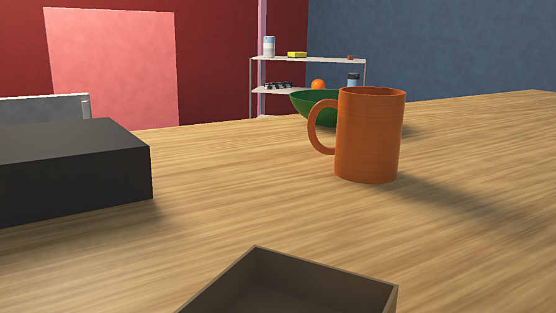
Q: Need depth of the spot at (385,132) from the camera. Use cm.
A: 47
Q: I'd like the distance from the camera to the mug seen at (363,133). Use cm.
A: 47
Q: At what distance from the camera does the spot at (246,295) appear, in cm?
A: 28
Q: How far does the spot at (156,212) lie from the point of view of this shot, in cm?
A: 40
